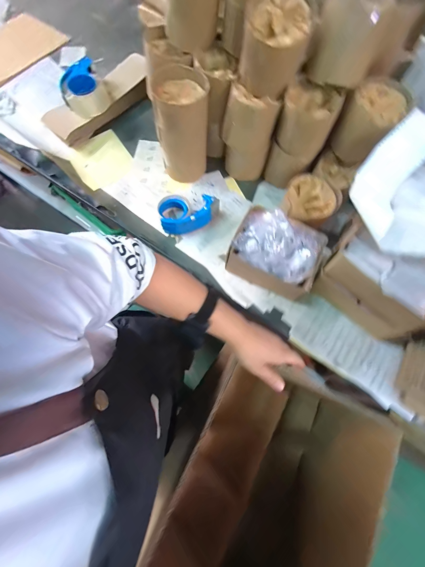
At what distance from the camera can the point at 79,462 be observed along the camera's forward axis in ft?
0.49

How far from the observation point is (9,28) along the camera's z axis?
811 millimetres

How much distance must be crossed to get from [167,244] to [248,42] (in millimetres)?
433

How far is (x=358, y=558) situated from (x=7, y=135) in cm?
131.6

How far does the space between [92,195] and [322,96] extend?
604 millimetres

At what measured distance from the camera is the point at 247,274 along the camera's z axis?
1.884ft

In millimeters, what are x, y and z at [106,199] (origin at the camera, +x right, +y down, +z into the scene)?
(-287, -226, 633)

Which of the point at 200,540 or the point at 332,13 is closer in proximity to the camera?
the point at 332,13

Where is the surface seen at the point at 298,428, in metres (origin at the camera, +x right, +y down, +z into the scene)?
(0.208, 0.352, 0.567)

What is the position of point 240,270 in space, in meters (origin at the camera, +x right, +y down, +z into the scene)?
(0.070, -0.031, 0.574)

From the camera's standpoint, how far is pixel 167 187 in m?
0.67

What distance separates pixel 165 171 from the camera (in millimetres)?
685

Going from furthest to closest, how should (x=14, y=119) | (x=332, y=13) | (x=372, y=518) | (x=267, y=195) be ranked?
(x=14, y=119)
(x=267, y=195)
(x=332, y=13)
(x=372, y=518)

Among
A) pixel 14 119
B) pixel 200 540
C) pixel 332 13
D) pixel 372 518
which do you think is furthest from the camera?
pixel 14 119

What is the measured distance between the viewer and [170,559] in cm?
46.2

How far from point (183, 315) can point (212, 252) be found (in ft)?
0.90

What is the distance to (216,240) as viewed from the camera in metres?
0.61

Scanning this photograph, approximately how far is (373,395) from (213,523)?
42.5 centimetres

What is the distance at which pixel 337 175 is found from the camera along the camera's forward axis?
56.2 cm

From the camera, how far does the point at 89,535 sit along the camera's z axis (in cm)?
15.0

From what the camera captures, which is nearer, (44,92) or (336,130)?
(336,130)

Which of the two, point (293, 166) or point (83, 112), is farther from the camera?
point (83, 112)

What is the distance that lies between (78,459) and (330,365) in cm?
50.8
